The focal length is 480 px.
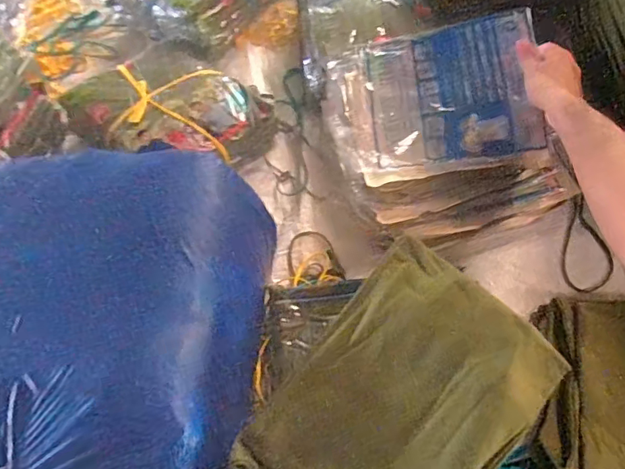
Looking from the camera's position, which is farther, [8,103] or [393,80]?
[8,103]

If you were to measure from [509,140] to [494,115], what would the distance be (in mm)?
42

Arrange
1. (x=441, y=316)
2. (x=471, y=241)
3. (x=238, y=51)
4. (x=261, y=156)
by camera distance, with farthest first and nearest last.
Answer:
(x=238, y=51) → (x=261, y=156) → (x=471, y=241) → (x=441, y=316)

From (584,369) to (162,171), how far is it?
0.55 meters

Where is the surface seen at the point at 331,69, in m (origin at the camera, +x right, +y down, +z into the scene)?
(0.038, -0.245, 0.738)

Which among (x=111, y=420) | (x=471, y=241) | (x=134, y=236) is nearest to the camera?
(x=111, y=420)

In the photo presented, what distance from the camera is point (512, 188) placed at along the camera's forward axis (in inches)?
25.36

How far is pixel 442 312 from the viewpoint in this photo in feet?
1.41

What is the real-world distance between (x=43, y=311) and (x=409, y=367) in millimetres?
355

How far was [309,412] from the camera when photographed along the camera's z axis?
0.46 meters

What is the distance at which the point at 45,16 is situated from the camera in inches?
43.03

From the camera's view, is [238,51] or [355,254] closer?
[355,254]

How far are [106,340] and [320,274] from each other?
0.921 feet

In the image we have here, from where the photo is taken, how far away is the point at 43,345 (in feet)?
1.68

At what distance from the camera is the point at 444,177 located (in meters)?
0.65

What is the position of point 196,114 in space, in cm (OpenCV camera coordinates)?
(-15.8, -17.7, 77.6)

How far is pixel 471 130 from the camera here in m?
0.66

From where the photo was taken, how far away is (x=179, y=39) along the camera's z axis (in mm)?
893

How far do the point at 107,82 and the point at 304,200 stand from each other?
363 millimetres

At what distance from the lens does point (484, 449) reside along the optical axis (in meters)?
0.39

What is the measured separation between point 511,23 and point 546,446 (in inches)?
22.48

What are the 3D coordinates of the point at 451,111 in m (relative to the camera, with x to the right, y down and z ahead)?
(0.201, -0.175, 0.663)

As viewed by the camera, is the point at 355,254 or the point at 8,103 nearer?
the point at 355,254
